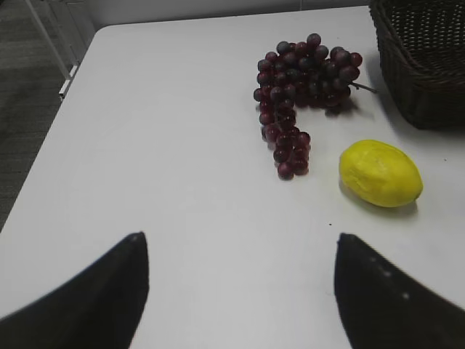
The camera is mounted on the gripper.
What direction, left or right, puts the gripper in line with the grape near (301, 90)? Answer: right
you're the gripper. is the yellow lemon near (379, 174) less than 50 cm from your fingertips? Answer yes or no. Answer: yes
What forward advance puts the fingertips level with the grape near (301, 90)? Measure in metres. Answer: 0.376 m
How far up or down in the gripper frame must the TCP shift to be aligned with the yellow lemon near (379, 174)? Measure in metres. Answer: down 0.060 m
